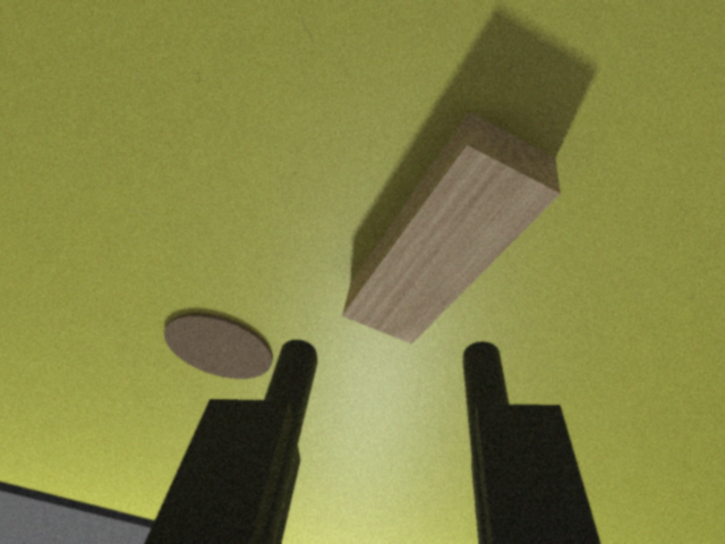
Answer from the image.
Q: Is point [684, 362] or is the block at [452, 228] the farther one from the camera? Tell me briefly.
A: Point [684, 362] is the farther one.
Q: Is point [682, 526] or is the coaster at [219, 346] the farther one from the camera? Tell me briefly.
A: Point [682, 526] is the farther one.
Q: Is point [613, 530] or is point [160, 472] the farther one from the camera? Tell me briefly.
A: Point [160, 472] is the farther one.
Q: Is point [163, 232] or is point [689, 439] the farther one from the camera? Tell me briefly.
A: Point [689, 439] is the farther one.
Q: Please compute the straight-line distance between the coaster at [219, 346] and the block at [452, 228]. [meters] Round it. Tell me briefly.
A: Best guess: 0.26 meters.
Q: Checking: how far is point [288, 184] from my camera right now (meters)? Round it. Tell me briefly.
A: Roughly 0.31 meters.
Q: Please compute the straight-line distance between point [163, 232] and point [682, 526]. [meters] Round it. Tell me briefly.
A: Approximately 0.64 meters.
